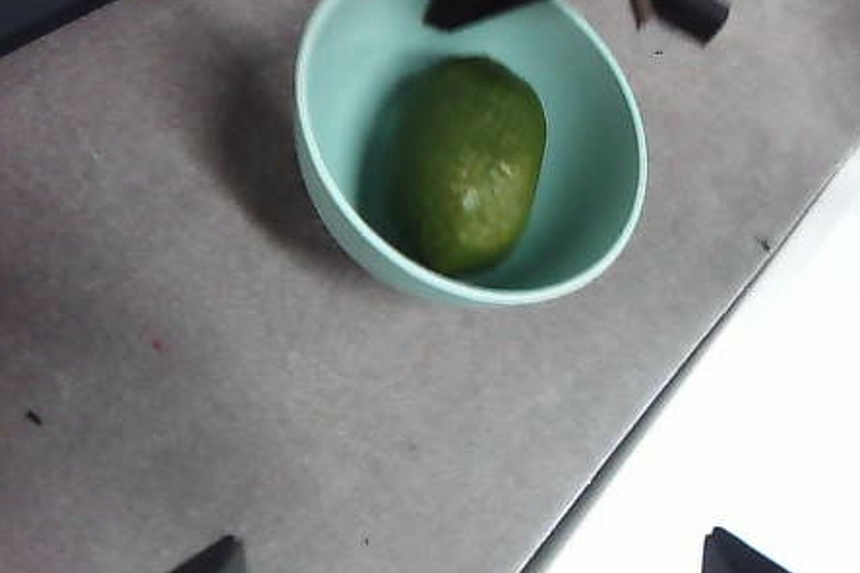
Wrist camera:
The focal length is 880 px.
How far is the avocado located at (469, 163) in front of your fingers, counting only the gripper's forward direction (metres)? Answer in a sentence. The forward distance from the fingertips along the tool axis to the avocado located at (469, 163) is 0.205 m.
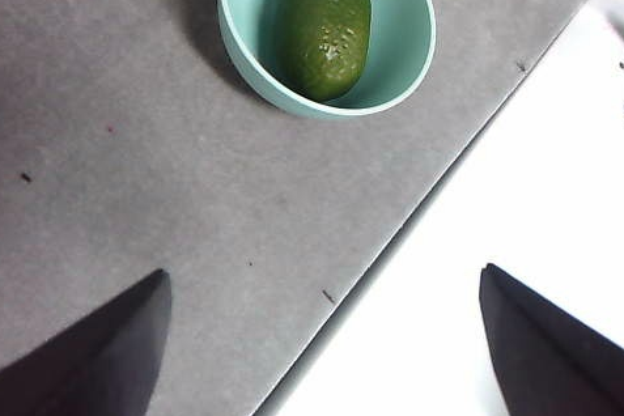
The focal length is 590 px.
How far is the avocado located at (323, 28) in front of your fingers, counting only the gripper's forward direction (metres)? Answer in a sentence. The forward distance from the fingertips along the tool axis to the avocado located at (323, 28) is 0.200 m.
